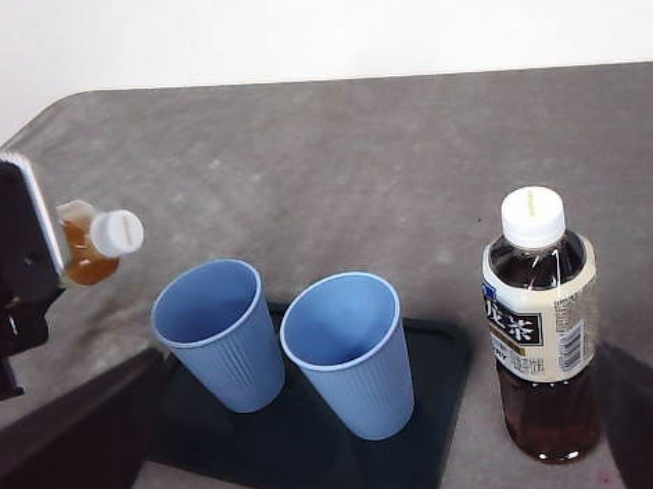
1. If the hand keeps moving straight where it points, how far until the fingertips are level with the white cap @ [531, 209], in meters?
Around 0.186 m forward.
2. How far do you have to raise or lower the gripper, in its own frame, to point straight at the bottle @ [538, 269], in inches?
You'd move 2.7 in down.
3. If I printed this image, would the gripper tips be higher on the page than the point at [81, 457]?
Yes.
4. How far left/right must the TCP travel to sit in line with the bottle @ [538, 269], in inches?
Approximately 3.2 in right.
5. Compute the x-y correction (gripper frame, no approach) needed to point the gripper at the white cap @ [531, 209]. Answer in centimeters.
Shift 7.6 cm right and 3.8 cm down.
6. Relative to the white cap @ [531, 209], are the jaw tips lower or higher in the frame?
In the frame, the jaw tips appear lower than the white cap @ [531, 209].
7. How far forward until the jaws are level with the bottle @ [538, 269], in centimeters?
Around 18.1 cm forward.
